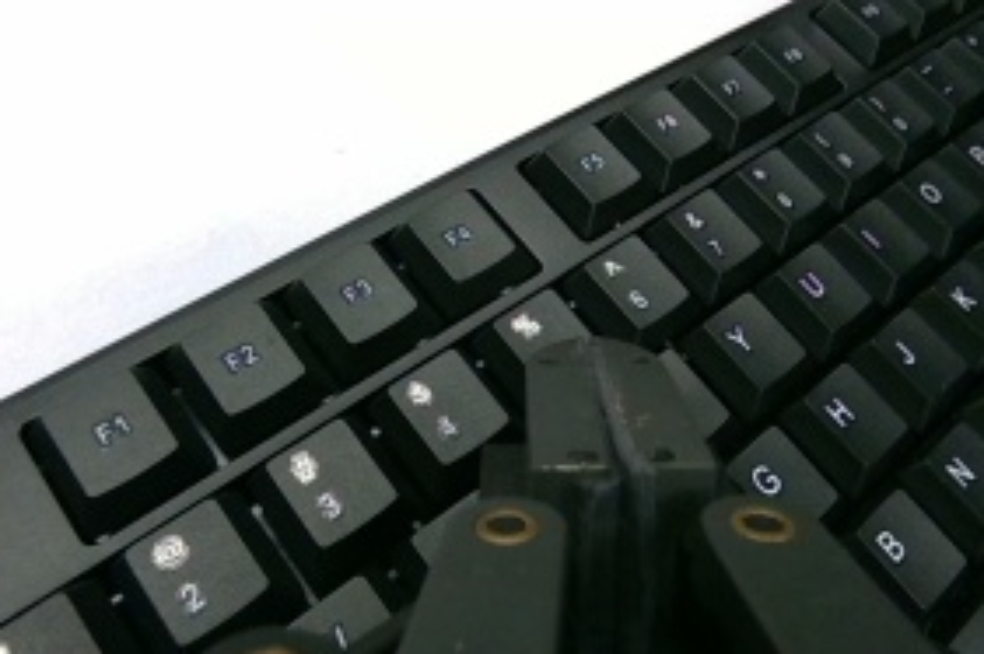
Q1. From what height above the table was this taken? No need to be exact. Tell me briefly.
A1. It's 12cm up.

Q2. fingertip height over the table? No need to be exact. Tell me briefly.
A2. The drop is 2cm.

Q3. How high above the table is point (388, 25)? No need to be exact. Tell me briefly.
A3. Its height is 0cm.

